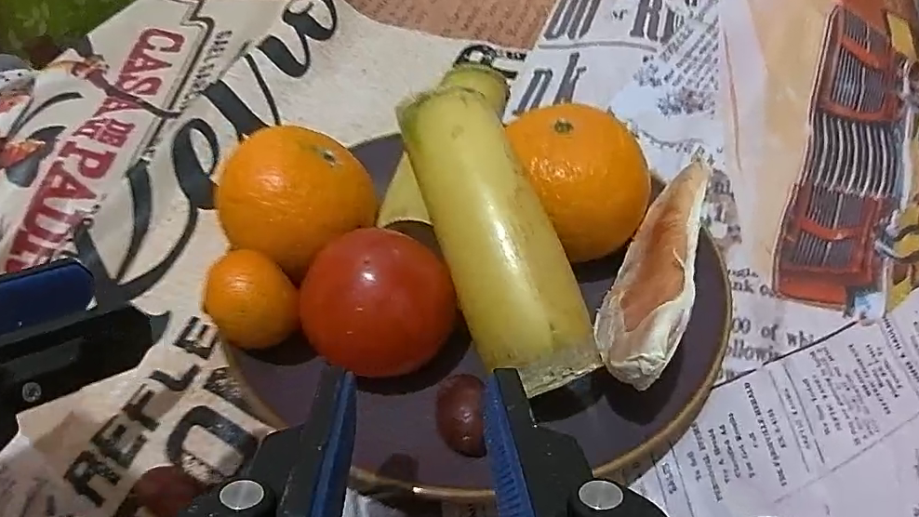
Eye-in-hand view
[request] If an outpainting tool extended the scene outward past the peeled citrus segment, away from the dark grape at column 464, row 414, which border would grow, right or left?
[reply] right
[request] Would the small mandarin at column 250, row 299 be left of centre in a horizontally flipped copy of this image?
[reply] no
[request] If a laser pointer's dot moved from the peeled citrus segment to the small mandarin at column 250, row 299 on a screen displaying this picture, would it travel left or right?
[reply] left
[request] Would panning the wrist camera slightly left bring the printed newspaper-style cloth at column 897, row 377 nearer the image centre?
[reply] no
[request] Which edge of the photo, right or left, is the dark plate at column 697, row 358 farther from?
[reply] left
